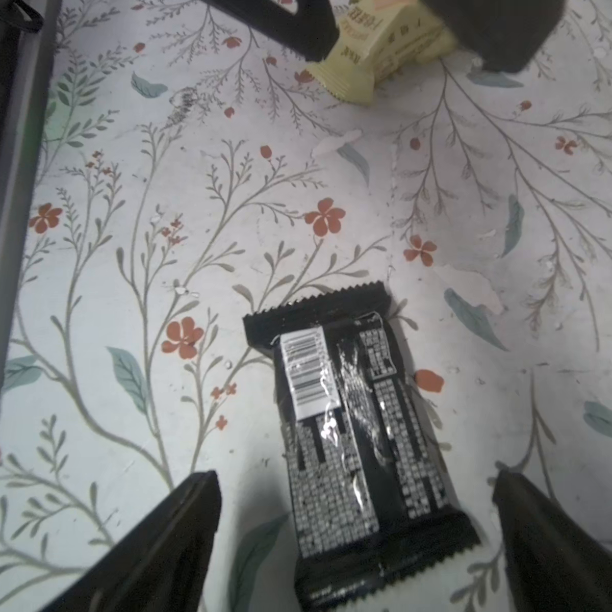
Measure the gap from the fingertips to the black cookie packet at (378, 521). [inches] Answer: About 0.6 in straight-line.
